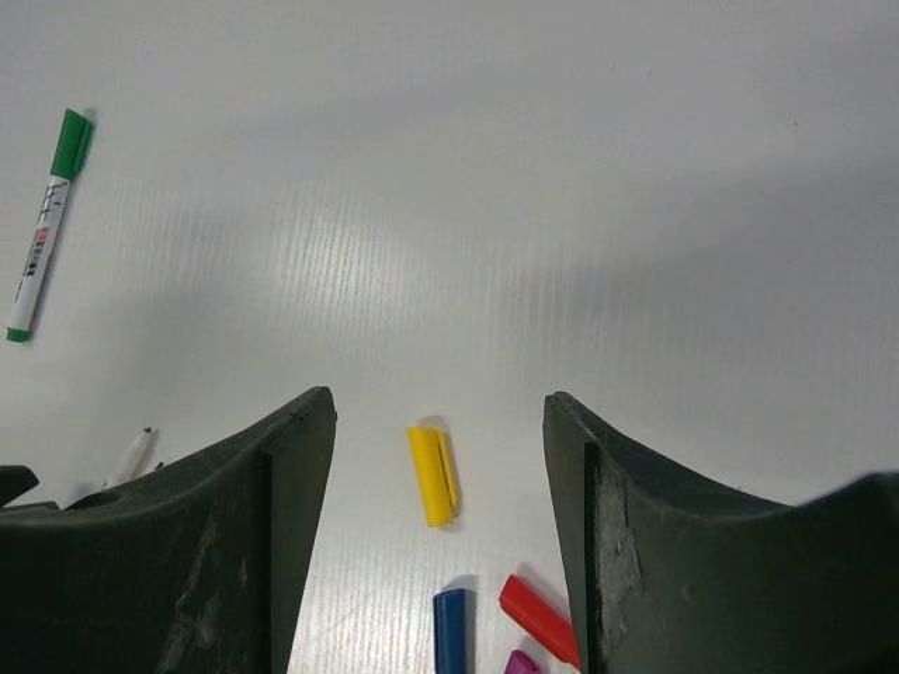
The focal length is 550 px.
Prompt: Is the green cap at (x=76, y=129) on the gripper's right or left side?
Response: Left.

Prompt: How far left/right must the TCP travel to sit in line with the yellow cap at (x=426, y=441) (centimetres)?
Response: Left by 1.1 centimetres.

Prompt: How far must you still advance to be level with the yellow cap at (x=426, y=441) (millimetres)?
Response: 30 millimetres.

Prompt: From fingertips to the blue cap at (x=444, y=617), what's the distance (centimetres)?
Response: 11.9 centimetres.

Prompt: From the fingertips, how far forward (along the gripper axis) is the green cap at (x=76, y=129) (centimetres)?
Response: 21.7 centimetres.

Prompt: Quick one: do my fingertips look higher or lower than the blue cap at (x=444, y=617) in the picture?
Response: Higher.

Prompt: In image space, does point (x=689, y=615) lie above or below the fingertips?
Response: Below.

